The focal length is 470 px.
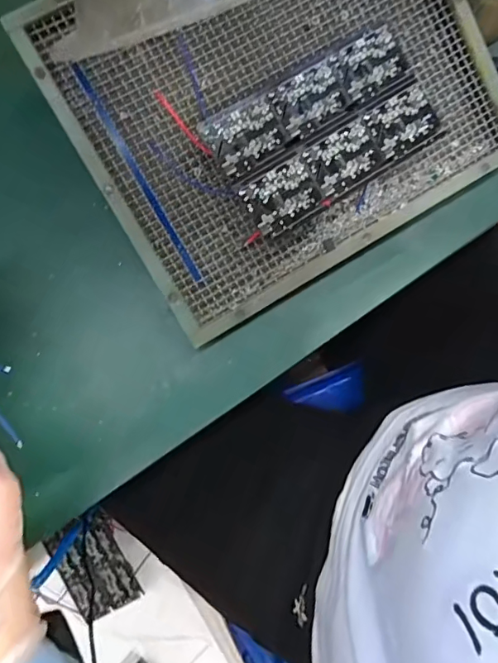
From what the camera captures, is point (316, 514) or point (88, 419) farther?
point (316, 514)

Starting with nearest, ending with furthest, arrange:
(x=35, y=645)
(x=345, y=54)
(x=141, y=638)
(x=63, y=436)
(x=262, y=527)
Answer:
(x=35, y=645) → (x=345, y=54) → (x=63, y=436) → (x=262, y=527) → (x=141, y=638)

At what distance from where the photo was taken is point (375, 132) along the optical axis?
0.314 m

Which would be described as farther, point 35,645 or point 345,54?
point 345,54

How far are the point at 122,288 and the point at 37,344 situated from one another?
0.252 feet

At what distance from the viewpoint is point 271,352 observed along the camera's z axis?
369mm

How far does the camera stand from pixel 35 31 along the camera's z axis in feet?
0.873

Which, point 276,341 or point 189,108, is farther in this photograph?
point 276,341

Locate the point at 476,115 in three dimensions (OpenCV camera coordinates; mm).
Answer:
(173, -167, 345)

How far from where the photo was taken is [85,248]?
36.7 cm

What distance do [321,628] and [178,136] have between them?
1.383 ft

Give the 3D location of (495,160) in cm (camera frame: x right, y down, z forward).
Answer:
(18.9, -13.4, 35.5)

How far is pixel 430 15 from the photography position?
318 millimetres

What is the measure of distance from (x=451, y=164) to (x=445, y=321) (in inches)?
11.95

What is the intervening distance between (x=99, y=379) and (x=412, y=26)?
350 mm

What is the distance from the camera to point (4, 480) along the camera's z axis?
282 mm

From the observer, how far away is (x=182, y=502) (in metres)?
0.519

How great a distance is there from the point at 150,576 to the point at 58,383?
417 millimetres

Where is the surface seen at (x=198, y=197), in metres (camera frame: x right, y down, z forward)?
(-0.036, -0.096, 0.320)

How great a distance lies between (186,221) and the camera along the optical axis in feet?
1.056

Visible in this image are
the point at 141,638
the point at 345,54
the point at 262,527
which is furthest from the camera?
the point at 141,638

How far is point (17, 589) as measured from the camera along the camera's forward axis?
27.3 centimetres

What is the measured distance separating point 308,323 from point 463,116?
0.648 ft
